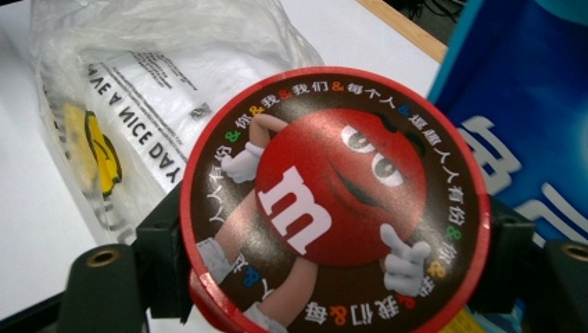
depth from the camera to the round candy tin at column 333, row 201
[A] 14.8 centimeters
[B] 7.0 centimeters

B

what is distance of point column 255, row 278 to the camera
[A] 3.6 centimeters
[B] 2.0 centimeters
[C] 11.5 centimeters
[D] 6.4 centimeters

D

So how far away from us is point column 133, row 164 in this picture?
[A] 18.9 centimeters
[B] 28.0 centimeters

B

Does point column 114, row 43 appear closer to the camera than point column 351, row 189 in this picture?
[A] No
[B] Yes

A

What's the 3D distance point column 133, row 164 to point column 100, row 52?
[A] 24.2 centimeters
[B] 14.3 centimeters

B

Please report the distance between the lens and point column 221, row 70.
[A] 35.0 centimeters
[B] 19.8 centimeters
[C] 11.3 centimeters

A

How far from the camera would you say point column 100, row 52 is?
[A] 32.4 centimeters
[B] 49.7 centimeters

A

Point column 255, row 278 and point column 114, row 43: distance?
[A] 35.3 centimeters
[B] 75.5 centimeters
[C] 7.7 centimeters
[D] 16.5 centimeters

A

